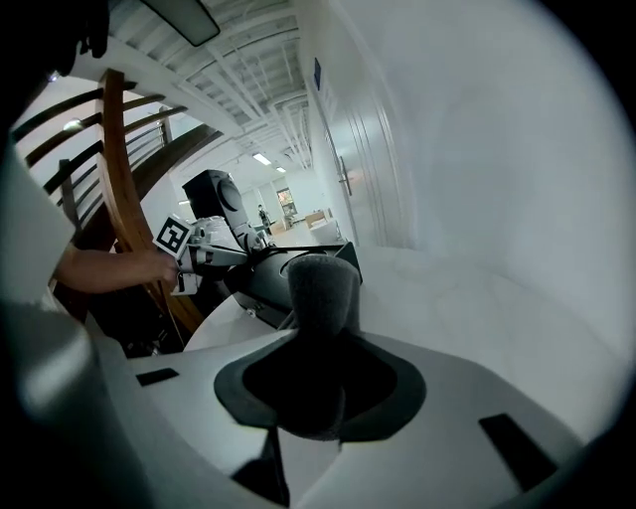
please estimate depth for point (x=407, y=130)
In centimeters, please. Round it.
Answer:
30 centimeters.
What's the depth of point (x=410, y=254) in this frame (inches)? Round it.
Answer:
11 inches.
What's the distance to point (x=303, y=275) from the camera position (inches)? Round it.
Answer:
4 inches.
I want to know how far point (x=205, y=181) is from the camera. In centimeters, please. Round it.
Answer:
157 centimeters.
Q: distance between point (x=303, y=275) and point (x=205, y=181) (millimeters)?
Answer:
2322 millimeters.
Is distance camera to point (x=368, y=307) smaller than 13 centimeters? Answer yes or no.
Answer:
No.
